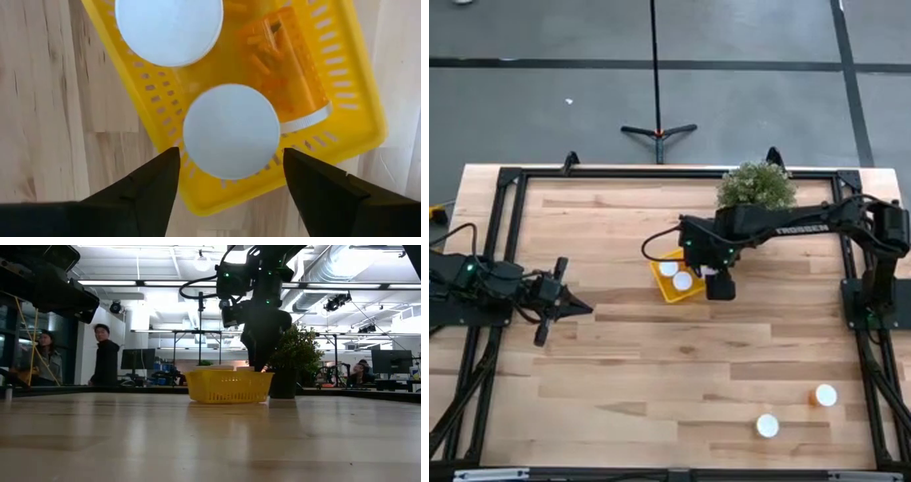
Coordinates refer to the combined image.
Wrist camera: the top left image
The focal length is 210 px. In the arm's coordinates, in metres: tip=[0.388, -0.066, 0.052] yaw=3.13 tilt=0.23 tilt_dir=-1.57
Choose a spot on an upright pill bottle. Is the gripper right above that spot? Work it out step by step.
Upright pill bottle: at (230, 130)
Where the gripper would land: (234, 155)
Offset right in the picture ≈ -0.003 m
Offset up in the picture ≈ 0.015 m
Picture right, in the arm's axes = (cos(yaw), sin(yaw)) = (cos(3.13), sin(3.13)) = (-1.000, 0.012)
Picture up, in the arm's axes = (-sin(yaw), cos(yaw)) = (-0.012, -1.000)
Move = offset right × picture right + offset up × picture up = -0.003 × (-1.000, 0.012) + 0.015 × (-0.012, -1.000) = (0.003, -0.015) m
Goal = tip + move = (0.388, -0.066) + (0.003, -0.015) = (0.391, -0.081) m
Distance to move = √(0.003² + (-0.015)²) = 0.015 m
Lined up (within 0.02 m)? 0.015 < 0.02, so yes
